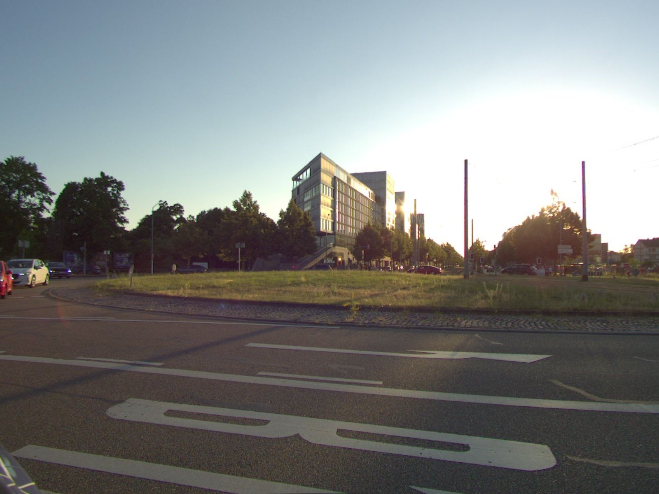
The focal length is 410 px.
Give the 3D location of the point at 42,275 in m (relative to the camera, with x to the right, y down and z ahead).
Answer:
(-16.70, 1.63, 23.45)

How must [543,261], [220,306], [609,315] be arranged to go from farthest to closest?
[543,261] → [220,306] → [609,315]

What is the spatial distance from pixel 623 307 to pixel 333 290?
8.75 meters

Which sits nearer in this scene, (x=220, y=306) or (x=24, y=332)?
(x=24, y=332)

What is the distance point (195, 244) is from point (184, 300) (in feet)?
167

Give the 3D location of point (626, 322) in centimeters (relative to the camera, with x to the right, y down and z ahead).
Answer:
(639, 158, 901)

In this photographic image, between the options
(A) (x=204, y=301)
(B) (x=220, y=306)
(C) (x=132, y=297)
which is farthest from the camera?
(C) (x=132, y=297)

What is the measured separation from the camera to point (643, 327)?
848 cm

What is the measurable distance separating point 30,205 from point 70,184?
14.7 m

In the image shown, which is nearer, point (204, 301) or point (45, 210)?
point (204, 301)

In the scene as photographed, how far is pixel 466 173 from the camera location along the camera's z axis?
30073mm

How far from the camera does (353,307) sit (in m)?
10.7

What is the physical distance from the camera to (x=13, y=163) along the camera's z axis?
70261 millimetres

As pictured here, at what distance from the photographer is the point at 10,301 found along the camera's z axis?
14.5 meters

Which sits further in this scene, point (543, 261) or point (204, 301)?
point (543, 261)

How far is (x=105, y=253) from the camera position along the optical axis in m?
58.0

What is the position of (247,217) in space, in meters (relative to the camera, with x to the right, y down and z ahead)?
(-13.09, -4.59, 64.97)

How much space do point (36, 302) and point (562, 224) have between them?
75.2m

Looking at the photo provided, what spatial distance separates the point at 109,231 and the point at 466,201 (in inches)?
2165

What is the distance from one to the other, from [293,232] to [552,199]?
45.7 metres

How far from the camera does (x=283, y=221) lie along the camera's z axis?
72076mm

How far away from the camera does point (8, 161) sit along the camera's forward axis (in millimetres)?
71660

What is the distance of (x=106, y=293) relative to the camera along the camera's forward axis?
54.1ft
